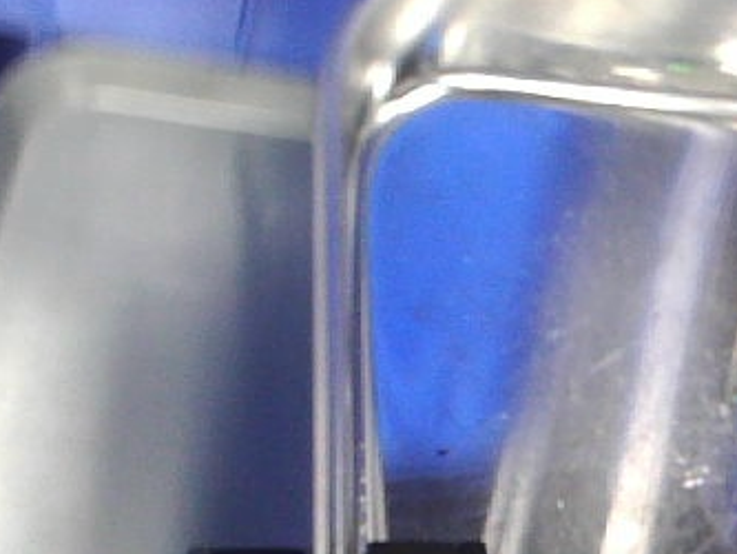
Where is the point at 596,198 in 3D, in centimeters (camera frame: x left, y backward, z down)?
(-4.5, -21.8, -1.5)

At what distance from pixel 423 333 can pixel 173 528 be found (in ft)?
0.35

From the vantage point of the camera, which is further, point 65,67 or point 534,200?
point 65,67

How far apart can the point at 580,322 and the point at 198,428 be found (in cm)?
12.1

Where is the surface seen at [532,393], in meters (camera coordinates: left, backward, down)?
(-0.030, -0.201, 0.021)

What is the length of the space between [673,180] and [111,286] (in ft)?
0.52

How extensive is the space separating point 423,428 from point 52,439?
0.12 m

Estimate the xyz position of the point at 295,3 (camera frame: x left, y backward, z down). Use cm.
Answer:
(2.1, -31.4, -7.8)

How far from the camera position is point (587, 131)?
224mm

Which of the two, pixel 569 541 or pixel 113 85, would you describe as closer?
pixel 569 541

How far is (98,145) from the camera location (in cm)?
33.0

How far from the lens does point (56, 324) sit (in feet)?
0.97

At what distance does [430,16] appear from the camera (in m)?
0.21

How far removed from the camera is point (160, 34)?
1.069 feet

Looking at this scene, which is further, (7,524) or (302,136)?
(302,136)

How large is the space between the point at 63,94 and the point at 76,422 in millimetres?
109

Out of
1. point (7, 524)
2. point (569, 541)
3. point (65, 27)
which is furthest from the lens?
point (65, 27)

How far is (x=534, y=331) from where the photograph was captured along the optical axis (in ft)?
0.67

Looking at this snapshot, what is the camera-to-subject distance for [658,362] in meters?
0.21

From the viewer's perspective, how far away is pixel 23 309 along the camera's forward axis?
29.7 cm

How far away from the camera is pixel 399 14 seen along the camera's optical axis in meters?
0.21

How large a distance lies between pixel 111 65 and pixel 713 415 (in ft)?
0.69

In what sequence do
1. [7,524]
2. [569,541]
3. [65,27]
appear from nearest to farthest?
[569,541]
[7,524]
[65,27]
